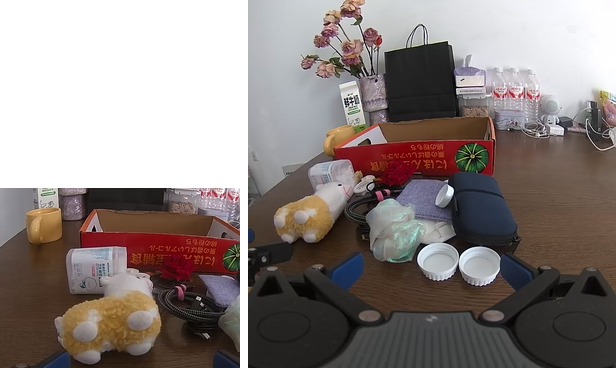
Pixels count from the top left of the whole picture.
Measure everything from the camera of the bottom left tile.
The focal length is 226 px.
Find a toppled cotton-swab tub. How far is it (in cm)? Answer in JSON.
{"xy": [95, 270], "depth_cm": 29.7}
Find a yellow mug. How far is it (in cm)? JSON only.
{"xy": [44, 225], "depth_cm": 49.2}
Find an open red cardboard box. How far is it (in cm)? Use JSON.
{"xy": [167, 252], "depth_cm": 38.2}
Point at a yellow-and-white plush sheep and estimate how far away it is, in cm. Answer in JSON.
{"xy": [110, 324], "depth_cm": 20.3}
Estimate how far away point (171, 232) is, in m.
0.590
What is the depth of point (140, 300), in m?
0.214
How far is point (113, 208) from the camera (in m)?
0.724
